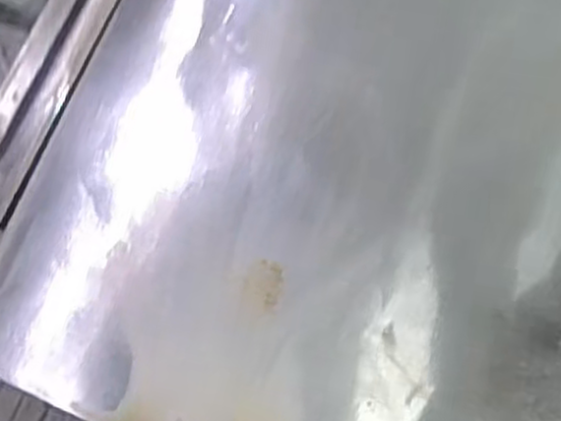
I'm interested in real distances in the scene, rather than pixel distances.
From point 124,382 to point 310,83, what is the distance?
0.32 metres

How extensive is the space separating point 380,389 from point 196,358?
0.17 m

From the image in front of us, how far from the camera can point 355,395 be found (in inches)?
27.58

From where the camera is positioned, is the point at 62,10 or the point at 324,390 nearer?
the point at 324,390

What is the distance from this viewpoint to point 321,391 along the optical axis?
67.5cm

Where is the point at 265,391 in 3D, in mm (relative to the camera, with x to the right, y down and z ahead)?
(-13, 155, 681)

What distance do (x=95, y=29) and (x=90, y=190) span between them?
16.4 centimetres

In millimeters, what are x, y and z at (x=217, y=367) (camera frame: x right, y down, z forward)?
(-55, 136, 691)

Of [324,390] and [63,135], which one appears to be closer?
[324,390]

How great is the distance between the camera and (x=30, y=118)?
2.491ft

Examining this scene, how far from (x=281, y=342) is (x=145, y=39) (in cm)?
32.7

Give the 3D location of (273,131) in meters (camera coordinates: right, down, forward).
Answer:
(-0.007, -0.074, 0.722)

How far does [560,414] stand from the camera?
63.5cm

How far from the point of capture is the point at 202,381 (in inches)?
27.22

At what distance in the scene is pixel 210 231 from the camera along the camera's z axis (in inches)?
27.97

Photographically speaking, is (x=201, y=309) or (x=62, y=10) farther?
(x=62, y=10)

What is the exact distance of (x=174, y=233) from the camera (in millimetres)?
719

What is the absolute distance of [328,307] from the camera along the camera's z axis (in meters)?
0.69

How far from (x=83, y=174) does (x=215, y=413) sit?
253 mm

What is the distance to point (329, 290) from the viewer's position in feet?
2.27

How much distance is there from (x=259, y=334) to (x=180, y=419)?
98mm
